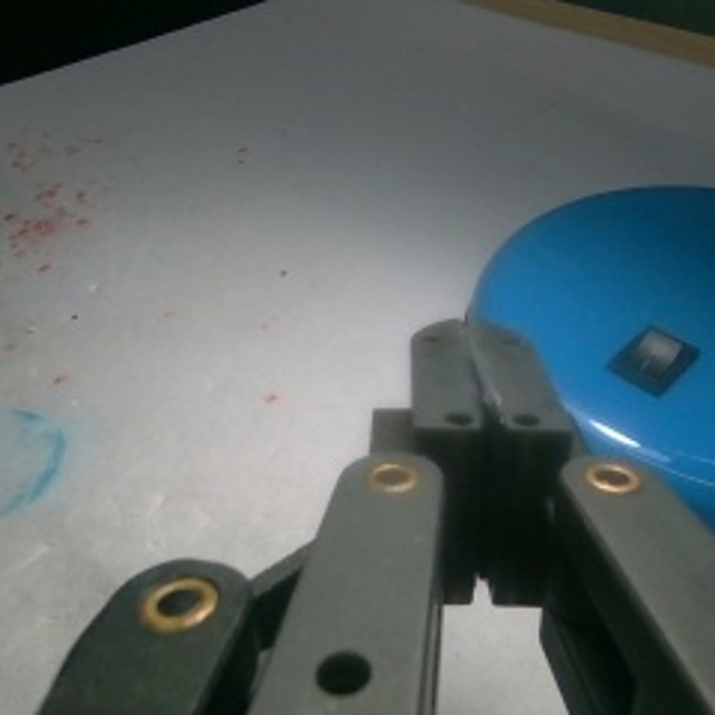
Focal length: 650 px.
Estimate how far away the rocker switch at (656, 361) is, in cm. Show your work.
Actual size ≈ 1.5 cm
Endpoints: (634, 339), (674, 379)
Size in the image = √((674 − 634)² + (379 − 339)²) = 57 px
Depth = focal length × actual size / size in the image = 650 × 1.5 / 57 = 17.1 cm
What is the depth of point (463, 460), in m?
0.080
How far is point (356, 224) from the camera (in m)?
0.268
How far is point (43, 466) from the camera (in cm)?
18.5
